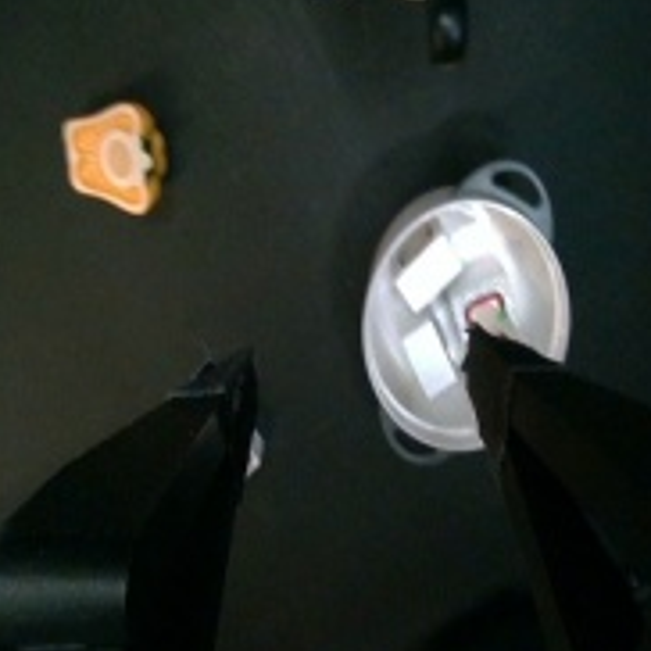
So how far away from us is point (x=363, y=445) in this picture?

407 mm

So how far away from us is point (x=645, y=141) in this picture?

339 mm

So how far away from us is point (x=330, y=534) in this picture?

430 mm

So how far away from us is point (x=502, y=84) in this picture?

333 mm

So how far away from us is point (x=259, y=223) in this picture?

364 mm

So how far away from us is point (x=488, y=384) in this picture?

130 mm

